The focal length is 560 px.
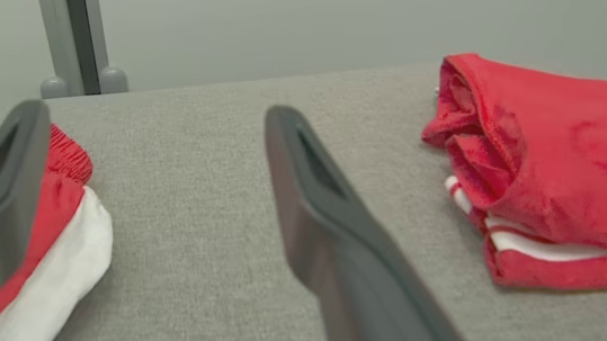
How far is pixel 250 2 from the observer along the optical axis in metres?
0.744

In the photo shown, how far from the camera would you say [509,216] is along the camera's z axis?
0.868 ft

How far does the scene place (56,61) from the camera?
71.6 centimetres

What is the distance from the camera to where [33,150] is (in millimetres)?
87

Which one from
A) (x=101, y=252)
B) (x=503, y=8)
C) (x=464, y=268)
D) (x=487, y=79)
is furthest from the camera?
(x=503, y=8)

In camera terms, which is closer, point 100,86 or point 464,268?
point 464,268

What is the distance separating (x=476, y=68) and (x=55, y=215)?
27.1 centimetres

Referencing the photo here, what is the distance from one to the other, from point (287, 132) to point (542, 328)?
0.188m

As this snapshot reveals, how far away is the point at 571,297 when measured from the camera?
262 millimetres

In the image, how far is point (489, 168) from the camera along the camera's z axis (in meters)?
0.287

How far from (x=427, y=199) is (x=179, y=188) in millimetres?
132

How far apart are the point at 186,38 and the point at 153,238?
53.9 cm

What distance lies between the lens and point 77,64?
28.79 inches

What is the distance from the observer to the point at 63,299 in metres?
0.209

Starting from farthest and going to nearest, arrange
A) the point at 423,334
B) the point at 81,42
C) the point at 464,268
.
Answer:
1. the point at 81,42
2. the point at 464,268
3. the point at 423,334

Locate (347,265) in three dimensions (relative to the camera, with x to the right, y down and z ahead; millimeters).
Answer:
(6, 13, 79)

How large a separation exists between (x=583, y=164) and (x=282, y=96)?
0.201 meters

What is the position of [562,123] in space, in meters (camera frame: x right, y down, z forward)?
(0.128, -0.025, 0.312)

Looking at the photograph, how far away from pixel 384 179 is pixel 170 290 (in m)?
0.140

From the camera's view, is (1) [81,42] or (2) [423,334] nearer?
(2) [423,334]

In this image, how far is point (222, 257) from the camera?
0.263m

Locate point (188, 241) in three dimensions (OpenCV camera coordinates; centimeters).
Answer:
(-5.6, 3.5, 27.0)
